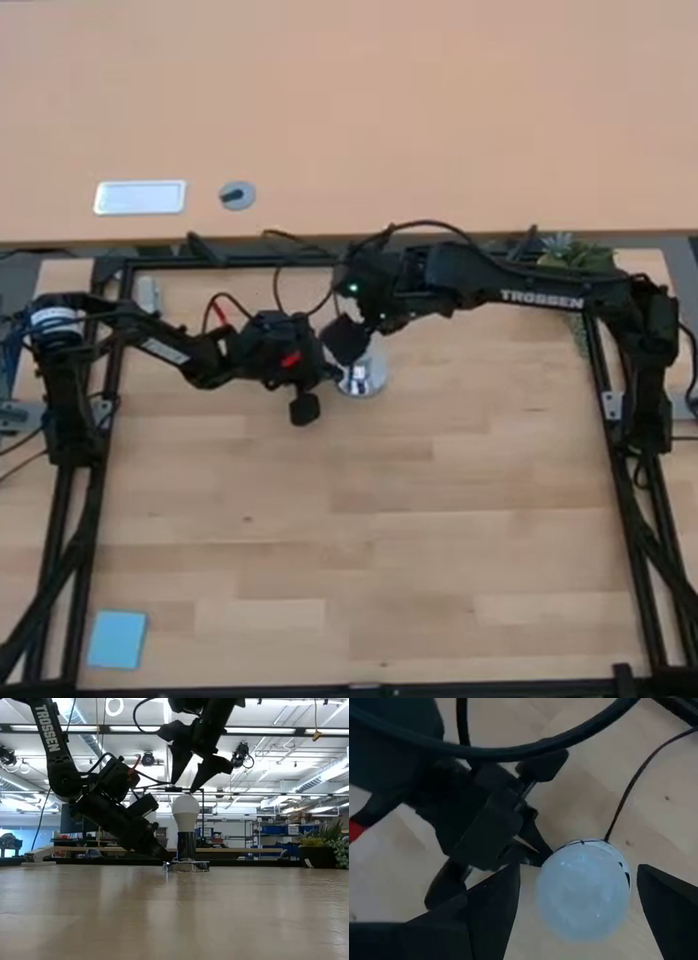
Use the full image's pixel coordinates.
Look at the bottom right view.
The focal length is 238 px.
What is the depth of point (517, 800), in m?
0.165
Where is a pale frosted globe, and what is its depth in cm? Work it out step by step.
Position in the image: (584, 889)
Edges: (583, 841), (583, 939)
Size in pixels = 939 - 841 = 98 px
Real size: about 6.0 cm
Distance from the camera = focal length * real size / size in pixels = 238 * 6.0 / 98 = 14.6 cm
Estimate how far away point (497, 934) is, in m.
0.078
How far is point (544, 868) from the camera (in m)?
0.153
